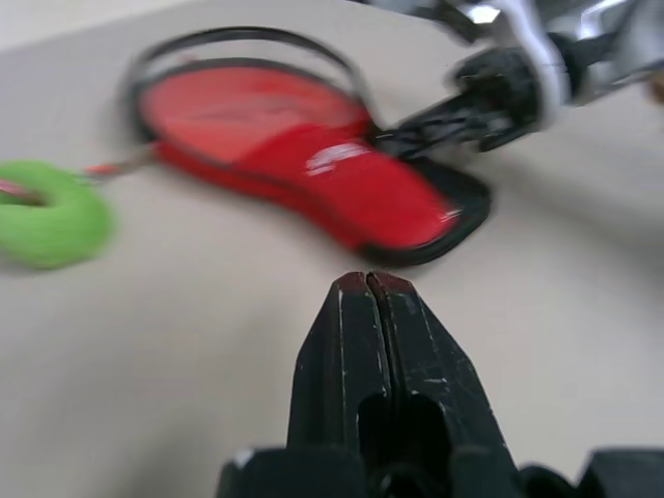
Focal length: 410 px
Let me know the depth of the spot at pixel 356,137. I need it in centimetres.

About 27.3 centimetres from the camera.

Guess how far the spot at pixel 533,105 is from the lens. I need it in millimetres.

Estimated at 230 millimetres.

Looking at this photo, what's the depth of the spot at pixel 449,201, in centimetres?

It's about 23.1 centimetres away.

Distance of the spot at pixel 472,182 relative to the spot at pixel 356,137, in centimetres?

That's roughly 8.1 centimetres.

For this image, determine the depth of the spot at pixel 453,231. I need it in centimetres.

Maybe 21.7 centimetres.

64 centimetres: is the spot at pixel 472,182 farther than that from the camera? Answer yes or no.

no

